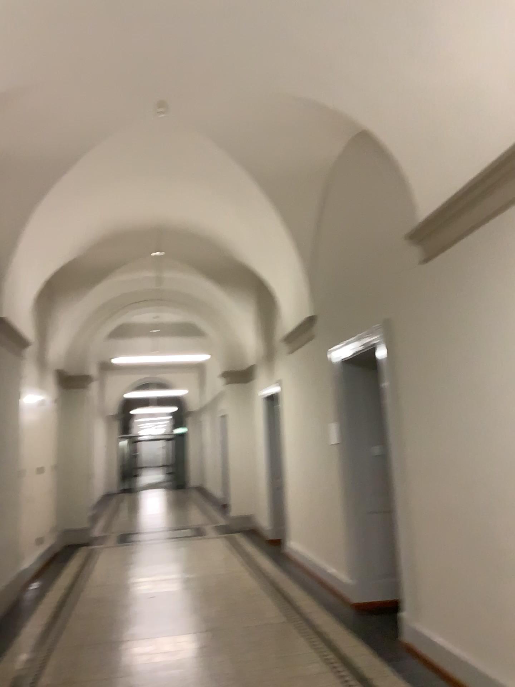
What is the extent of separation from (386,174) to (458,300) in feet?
4.14

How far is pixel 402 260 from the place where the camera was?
13.8ft

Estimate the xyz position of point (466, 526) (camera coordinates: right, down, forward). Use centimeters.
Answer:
(126, 114, 343)

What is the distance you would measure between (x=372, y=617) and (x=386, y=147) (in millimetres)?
3660

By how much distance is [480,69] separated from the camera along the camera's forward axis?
10.6 ft

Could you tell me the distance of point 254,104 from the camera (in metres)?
4.95

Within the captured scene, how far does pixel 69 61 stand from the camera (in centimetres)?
436

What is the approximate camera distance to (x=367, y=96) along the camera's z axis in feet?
13.3

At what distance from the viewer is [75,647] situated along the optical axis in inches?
175

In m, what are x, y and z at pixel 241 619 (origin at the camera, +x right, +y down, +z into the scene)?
(-0.13, 2.42, 4.89)

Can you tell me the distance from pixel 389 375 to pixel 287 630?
7.29 ft

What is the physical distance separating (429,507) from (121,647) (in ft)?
8.63

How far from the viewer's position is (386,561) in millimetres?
4441

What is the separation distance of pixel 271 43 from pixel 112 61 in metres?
1.29

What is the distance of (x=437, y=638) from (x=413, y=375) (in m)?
1.71

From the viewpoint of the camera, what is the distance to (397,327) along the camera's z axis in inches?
169

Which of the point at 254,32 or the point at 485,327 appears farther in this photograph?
the point at 254,32

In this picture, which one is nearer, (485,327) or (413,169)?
(485,327)

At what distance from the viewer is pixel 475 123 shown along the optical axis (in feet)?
11.0

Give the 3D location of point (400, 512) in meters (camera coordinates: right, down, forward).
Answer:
(1.05, 1.29, 4.18)
